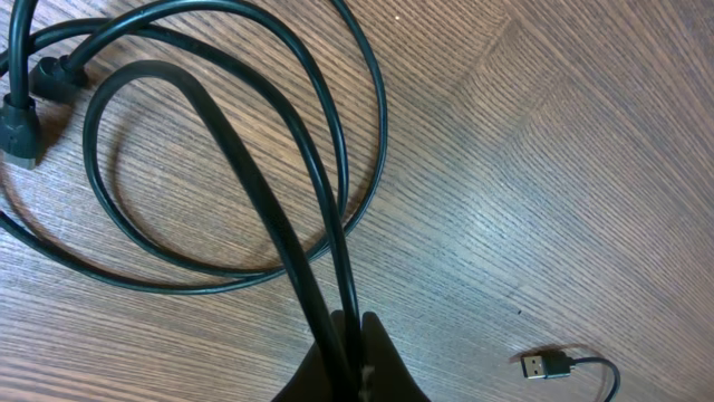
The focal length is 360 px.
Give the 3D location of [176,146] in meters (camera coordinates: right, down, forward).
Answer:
(-0.064, -0.020, 0.127)

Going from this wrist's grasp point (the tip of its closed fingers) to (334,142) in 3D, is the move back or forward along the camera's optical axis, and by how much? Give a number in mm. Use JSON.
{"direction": "forward", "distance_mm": 43}

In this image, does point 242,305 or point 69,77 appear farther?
point 242,305

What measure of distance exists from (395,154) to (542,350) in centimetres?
17.2

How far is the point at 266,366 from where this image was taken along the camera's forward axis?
0.578ft

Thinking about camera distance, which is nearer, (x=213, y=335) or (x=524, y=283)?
(x=213, y=335)

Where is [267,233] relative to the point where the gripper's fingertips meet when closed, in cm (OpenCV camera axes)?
(-3.6, -2.1, 5.4)

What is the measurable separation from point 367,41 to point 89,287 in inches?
5.53

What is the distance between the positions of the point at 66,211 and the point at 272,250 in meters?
0.074

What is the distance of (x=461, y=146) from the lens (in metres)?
0.157

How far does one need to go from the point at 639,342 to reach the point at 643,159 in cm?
14.9

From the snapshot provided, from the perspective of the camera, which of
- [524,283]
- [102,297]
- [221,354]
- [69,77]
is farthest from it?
[524,283]

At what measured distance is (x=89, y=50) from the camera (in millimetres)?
105

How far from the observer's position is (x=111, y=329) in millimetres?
148

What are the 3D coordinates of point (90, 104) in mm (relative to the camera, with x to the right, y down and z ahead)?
(-84, -31, 112)

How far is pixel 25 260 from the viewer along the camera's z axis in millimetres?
129

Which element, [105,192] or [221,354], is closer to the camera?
[105,192]

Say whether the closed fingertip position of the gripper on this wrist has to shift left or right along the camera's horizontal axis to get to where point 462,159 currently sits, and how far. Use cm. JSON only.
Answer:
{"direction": "right", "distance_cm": 4.7}

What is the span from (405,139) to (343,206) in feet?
0.123

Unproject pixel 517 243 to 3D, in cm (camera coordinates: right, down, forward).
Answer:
(8.3, 2.2, 18.7)

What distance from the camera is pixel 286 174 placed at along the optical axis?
0.141 m

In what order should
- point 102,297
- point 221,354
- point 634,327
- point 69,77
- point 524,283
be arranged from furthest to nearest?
point 634,327 > point 524,283 > point 221,354 > point 102,297 > point 69,77

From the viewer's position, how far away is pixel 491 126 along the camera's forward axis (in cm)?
15.7

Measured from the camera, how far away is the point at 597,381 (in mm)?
262

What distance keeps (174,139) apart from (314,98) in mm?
51

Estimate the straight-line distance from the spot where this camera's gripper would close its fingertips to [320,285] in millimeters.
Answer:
72

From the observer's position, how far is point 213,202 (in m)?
0.139
